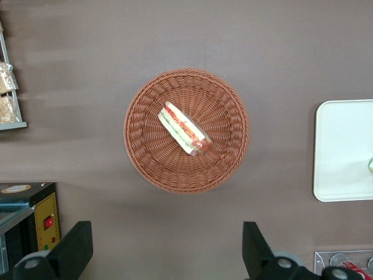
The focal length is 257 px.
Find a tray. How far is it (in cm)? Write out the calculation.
Position in the image: (352, 146)
Endpoints: (355, 100), (355, 200)
Size in the image = 200 − 100 = 100 px
Physical size ≈ 25.9 cm
Distance = focal length × physical size ÷ size in the image = 257 × 25.9 ÷ 100 = 66.6 cm
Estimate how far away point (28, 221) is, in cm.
55.0
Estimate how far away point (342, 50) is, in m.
0.609
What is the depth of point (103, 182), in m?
0.647
